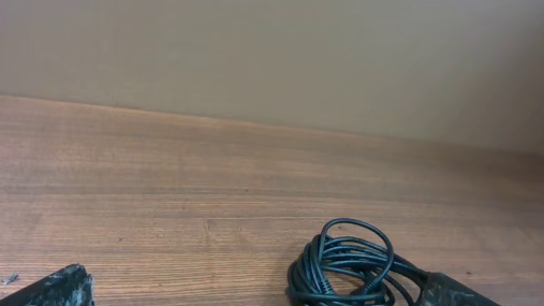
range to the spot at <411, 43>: 26.0 in
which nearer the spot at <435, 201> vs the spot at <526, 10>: the spot at <435, 201>
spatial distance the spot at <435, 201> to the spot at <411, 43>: 11.8 in
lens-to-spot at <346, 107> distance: 27.5 in
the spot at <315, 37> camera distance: 24.0 in
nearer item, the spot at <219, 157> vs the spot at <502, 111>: the spot at <219, 157>
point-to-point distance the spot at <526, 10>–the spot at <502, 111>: 8.6 in
